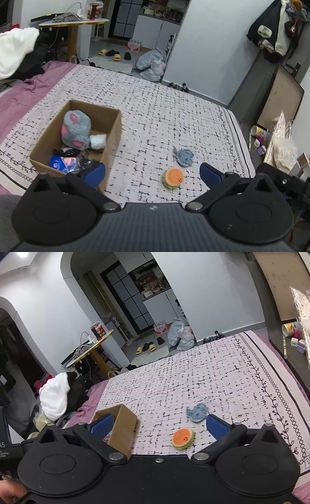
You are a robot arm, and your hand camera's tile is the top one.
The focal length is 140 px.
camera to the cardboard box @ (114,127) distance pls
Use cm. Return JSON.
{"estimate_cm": 31}
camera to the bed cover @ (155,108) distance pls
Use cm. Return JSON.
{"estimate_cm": 58}
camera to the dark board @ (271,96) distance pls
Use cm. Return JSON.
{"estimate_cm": 63}
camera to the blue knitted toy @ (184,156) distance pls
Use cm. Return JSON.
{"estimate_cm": 43}
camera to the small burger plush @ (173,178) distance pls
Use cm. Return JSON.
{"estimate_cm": 34}
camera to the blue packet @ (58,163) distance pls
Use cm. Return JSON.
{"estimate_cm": 28}
